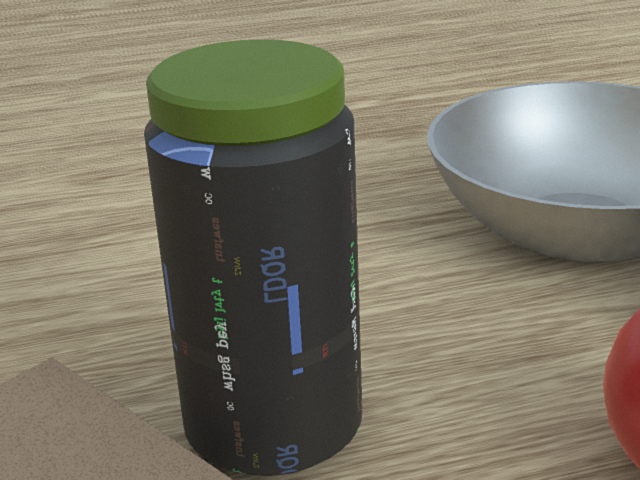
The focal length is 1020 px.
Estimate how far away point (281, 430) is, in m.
0.37
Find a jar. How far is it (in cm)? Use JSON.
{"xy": [259, 250], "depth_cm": 33.6}
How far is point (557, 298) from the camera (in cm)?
49.3
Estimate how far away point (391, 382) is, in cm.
43.9
